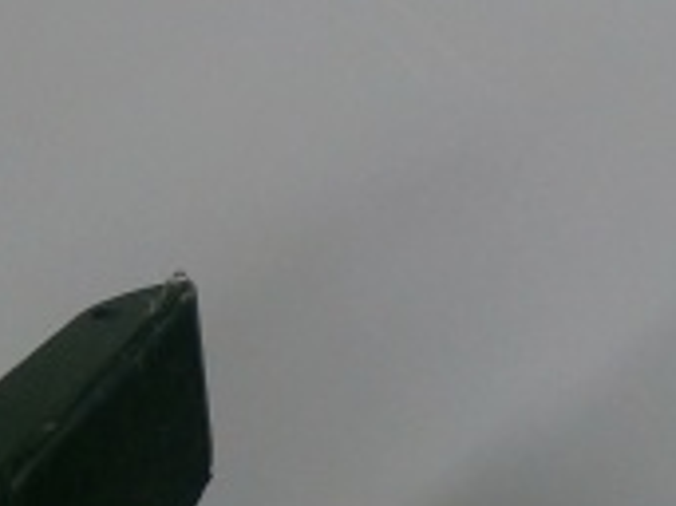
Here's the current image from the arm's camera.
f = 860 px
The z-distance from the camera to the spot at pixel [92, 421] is 7.6 cm.
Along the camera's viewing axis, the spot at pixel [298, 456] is 15.2 cm out.
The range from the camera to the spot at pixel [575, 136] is 18.3 cm.
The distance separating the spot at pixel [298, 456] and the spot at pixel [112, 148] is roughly 9.2 cm.
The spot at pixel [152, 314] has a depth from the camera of 9.0 cm.
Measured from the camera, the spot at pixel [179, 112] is 20.9 cm away.
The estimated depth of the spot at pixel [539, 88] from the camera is 19.3 cm.
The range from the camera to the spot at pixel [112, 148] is 20.6 cm.
